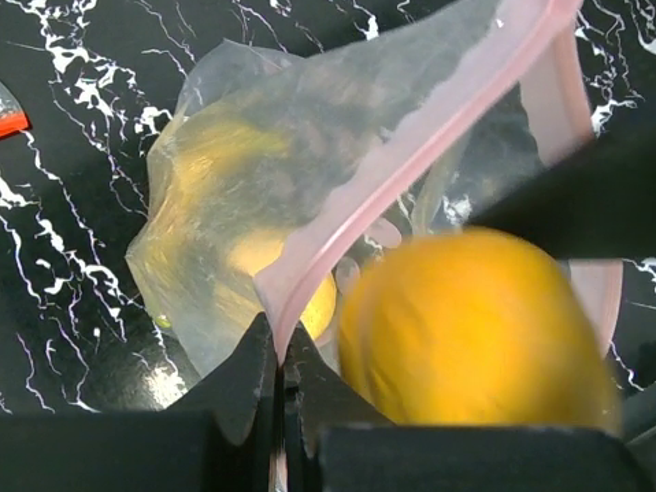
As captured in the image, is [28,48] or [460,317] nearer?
[460,317]

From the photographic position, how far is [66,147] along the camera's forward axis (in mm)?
408

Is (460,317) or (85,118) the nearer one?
(460,317)

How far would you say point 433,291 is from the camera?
11.5cm

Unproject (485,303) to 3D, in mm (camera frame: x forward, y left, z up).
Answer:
(111, -32, -12)

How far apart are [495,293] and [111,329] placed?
1.176 feet

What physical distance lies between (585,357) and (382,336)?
1.61 inches

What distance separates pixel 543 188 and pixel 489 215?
0.046 feet

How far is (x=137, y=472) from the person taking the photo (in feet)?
0.103

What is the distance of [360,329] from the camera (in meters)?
0.125

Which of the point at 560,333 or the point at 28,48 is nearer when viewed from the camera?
the point at 560,333

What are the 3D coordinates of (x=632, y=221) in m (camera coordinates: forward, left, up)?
(0.132, -0.072, 0.006)

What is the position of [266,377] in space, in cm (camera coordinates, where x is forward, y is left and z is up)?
(9.9, 1.2, -2.5)

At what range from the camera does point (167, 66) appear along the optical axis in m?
0.420

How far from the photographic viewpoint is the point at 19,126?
401 millimetres

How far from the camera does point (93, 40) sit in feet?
1.363

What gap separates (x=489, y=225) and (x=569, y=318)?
0.032 meters

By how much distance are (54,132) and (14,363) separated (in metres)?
0.184

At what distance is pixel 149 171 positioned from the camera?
409 mm

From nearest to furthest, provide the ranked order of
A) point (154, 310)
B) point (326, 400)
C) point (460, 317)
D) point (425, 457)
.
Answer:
point (425, 457) < point (326, 400) < point (460, 317) < point (154, 310)

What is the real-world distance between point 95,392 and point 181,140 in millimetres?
206

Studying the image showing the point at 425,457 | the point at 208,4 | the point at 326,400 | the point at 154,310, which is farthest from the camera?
the point at 208,4

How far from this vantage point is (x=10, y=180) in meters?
0.402
